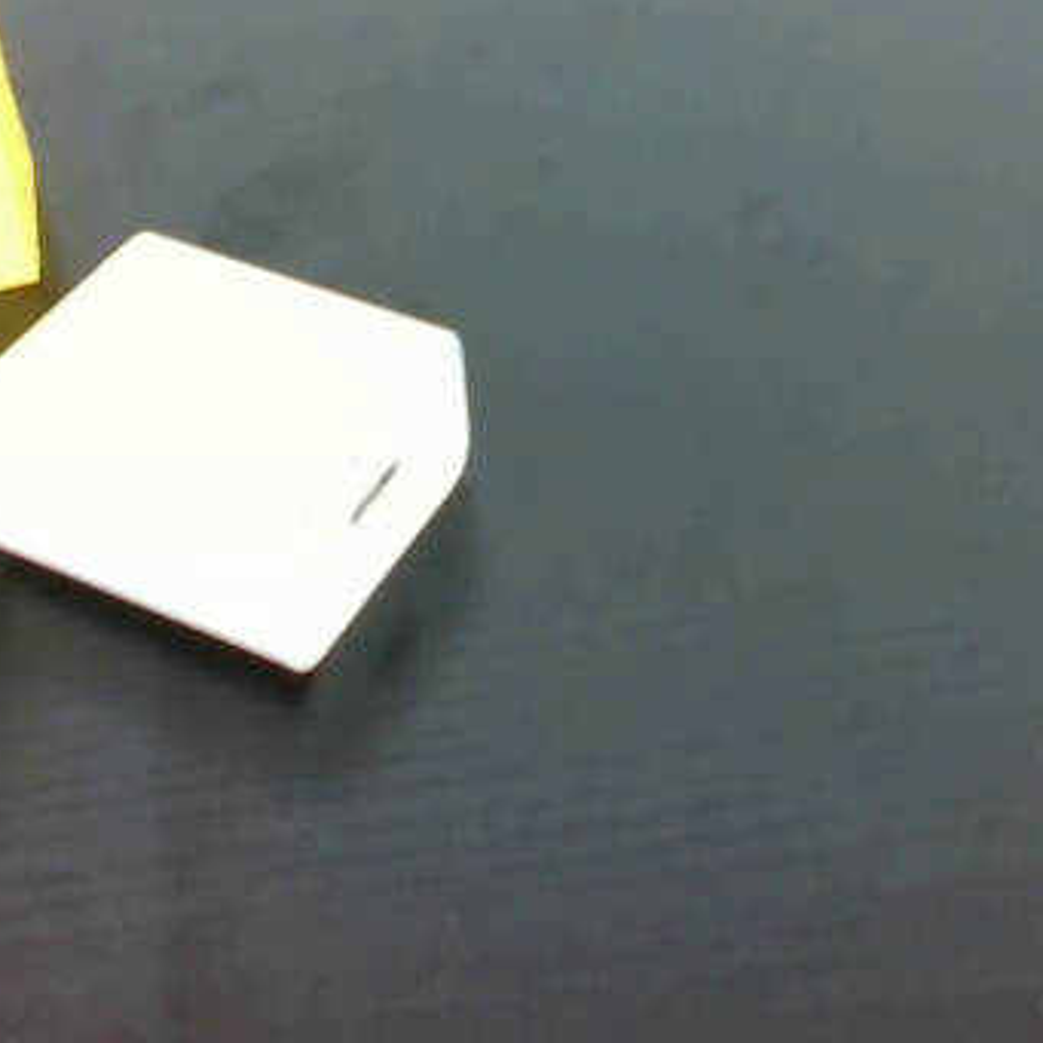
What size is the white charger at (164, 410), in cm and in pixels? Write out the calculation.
True size ≈ 5.6 cm
Opposite edges: (23, 336), (419, 544)
Size in pixels = √((419 - 23)² + (544 - 336)²) = 447 px
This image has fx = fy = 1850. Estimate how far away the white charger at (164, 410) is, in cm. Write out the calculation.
Depth = focal length · true size / size in pixels = 1850 · 5.6 / 447 = 23.2 cm
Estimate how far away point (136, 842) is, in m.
0.21
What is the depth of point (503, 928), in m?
0.20
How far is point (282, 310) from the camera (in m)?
0.24
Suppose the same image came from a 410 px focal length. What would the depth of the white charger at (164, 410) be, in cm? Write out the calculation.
Depth = focal length · true size / size in pixels = 410 · 5.6 / 447 = 5.1 cm
